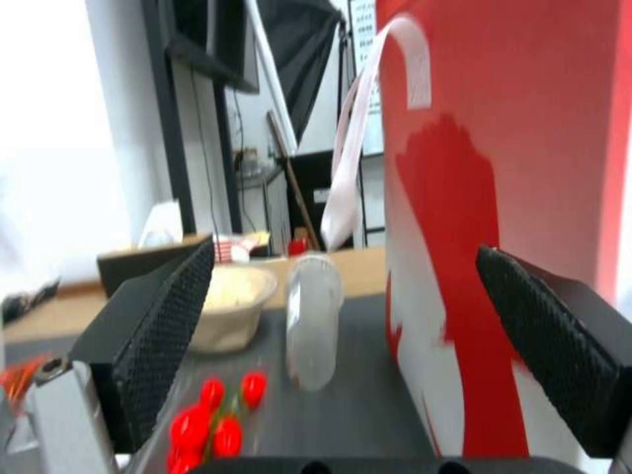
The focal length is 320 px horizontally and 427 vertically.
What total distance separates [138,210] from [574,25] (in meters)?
0.913

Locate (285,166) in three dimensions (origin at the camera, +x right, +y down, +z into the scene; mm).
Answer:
(-255, -423, 2517)

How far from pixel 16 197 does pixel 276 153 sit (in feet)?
5.947

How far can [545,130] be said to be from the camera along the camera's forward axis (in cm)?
11.8

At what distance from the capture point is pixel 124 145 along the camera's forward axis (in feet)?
2.602

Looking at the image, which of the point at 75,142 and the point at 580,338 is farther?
the point at 75,142

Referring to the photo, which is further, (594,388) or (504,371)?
(504,371)

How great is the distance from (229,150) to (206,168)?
215 millimetres

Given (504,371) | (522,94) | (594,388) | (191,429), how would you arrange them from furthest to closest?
(191,429), (504,371), (522,94), (594,388)

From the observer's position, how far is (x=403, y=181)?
0.240m

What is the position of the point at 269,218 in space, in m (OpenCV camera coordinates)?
(-0.277, -0.082, 1.842)

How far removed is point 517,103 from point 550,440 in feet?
0.340

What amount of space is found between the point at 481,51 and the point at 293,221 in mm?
2611

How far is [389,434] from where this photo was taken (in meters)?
0.308

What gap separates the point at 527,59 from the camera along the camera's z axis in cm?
12.1

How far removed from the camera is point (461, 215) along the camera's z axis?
17.3 centimetres

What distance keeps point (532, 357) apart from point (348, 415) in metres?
0.271

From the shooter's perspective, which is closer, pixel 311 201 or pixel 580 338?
pixel 580 338

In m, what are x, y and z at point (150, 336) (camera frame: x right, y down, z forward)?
(-0.041, 0.018, 0.078)

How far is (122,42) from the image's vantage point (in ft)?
2.614

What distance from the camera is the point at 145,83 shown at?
88.2 centimetres

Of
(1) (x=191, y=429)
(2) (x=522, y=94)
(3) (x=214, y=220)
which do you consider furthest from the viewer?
(3) (x=214, y=220)

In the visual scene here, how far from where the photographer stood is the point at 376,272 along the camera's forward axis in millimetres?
650
